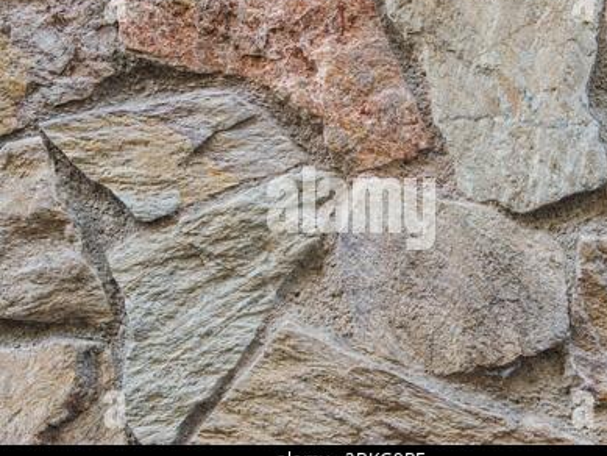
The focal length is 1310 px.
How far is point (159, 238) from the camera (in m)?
1.328
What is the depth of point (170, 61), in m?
1.337
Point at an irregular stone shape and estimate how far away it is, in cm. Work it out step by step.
Pixel: (356, 403)
Edges: (231, 391), (581, 441)
Apparent size = sqrt((581 - 231)^2 + (441 - 391)^2) = 354 px
Actual size ≈ 35.0 cm
Depth = focal length * actual size / apparent size = 1310 * 35.0 / 354 = 129.5 cm
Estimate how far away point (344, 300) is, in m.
1.318
